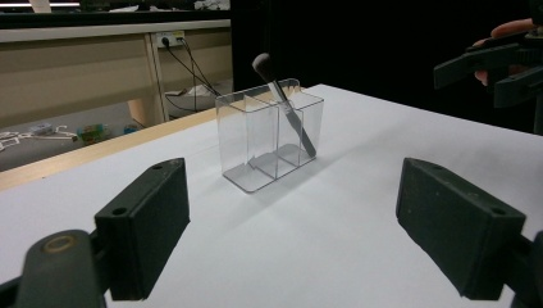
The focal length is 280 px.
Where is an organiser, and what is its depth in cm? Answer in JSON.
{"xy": [268, 144], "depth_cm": 30.9}
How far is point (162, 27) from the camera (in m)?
1.491
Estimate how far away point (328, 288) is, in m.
0.223
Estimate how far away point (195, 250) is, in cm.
25.3
